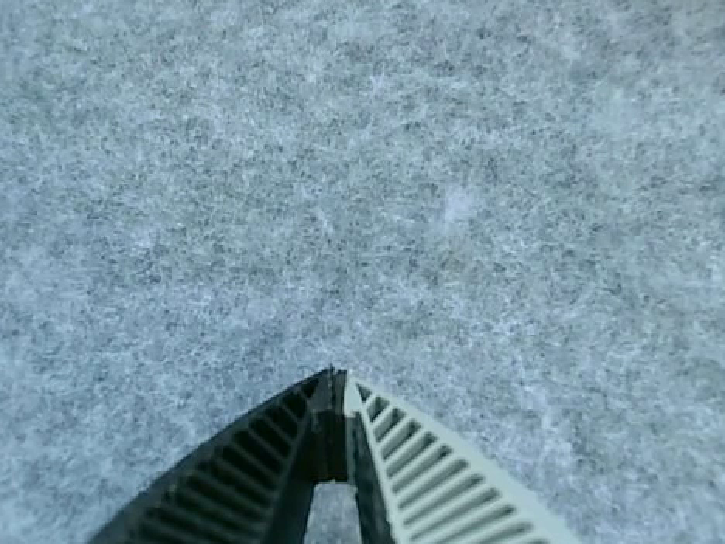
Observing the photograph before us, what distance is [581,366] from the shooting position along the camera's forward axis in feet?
0.414

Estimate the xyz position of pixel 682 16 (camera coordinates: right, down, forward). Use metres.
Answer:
(0.059, -0.047, 0.131)

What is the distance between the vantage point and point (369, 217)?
130 mm

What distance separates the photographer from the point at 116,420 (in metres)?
0.129

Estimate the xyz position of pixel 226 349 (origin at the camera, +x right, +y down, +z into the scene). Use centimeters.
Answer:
(-2.5, 1.4, 12.9)

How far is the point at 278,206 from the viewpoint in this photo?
0.430 ft

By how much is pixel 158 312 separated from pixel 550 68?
0.086m

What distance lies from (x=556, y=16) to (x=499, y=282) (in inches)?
2.01

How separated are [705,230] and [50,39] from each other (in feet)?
0.419

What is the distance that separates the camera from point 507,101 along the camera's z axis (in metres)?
0.131

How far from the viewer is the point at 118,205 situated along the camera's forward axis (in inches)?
5.22

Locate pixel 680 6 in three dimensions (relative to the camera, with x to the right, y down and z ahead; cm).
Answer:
(5.9, -4.9, 13.2)

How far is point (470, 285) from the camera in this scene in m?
0.128

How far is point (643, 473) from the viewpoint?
0.124 meters

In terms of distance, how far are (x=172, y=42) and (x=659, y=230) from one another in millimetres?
97

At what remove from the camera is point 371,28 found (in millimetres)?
133

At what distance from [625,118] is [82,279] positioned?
105mm
